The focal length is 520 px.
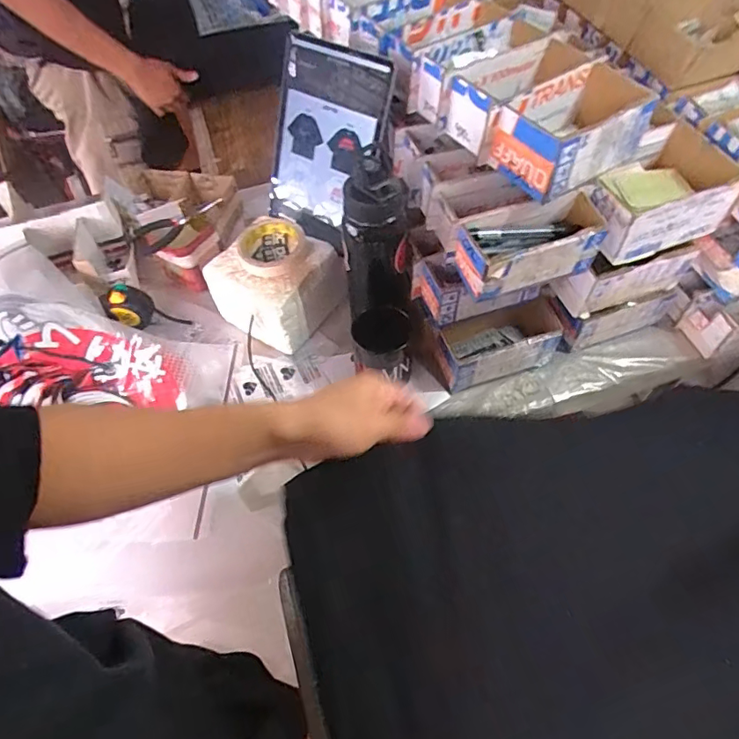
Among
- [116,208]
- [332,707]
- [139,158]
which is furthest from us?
[139,158]

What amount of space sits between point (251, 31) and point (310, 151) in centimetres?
73.5

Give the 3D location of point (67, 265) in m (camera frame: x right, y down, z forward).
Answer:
(-0.492, -0.170, 0.853)

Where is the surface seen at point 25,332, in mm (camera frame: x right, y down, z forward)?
(-452, -48, 689)

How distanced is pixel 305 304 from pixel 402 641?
1.454 ft

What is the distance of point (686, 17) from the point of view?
0.708 metres

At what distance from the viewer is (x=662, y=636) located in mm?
402

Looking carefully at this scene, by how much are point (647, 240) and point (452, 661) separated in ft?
1.688

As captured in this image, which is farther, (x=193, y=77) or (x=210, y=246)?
(x=193, y=77)

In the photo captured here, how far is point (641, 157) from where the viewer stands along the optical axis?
68.5 cm

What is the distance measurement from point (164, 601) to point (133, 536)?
106mm

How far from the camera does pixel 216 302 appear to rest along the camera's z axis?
775mm

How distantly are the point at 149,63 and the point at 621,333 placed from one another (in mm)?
1068

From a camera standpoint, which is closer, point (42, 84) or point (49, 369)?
point (49, 369)

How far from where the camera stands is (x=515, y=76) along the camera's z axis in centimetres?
64.8

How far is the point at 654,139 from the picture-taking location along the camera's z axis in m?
0.669

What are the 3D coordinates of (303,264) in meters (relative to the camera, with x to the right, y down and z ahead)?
(-0.090, -0.144, 0.712)

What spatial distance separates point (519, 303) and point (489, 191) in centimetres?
15.3

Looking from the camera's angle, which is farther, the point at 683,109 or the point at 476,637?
the point at 683,109

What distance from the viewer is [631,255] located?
63.5 cm

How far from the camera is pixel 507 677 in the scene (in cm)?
43.7

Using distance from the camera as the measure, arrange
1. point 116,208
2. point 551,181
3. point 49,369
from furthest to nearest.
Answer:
point 116,208 > point 49,369 > point 551,181

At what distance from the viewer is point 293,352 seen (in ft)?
2.539
